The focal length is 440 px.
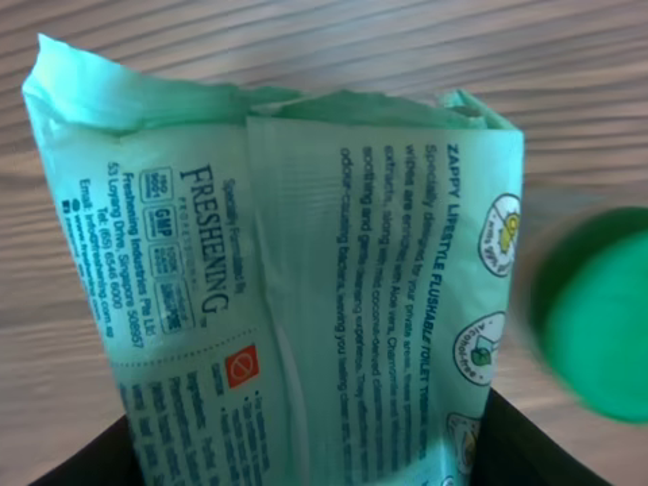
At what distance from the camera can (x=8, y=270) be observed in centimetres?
20.5

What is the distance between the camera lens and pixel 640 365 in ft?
0.444

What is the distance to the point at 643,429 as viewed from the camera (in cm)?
24.3

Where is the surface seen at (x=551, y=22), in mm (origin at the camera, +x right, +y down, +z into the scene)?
(95, -92, 183)

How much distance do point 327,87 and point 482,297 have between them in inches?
5.75

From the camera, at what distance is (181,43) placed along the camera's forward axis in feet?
0.591

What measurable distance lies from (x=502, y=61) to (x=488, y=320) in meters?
0.159

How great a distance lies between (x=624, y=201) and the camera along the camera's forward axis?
206 millimetres

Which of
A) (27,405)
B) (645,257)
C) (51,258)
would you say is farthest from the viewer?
(27,405)

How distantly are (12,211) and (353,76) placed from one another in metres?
0.165

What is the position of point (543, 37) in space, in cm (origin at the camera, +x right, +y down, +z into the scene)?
(9.2, -8.6, 18.4)

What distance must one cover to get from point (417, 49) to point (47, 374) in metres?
0.237

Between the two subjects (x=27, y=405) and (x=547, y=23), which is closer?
(x=547, y=23)

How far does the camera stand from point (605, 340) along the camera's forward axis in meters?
0.131

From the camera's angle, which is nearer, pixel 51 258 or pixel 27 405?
pixel 51 258

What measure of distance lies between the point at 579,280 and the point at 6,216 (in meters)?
0.233

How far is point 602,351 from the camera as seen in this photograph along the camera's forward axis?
0.132 meters

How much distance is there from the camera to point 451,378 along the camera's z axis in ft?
0.220

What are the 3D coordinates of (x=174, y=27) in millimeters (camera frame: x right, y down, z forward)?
(-61, -88, 178)

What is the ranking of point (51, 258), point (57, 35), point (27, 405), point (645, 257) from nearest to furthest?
point (645, 257) → point (57, 35) → point (51, 258) → point (27, 405)

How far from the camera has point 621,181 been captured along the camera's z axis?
0.666 ft

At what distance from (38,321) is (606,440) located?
0.308 meters

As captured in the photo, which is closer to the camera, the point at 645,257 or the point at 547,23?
the point at 645,257
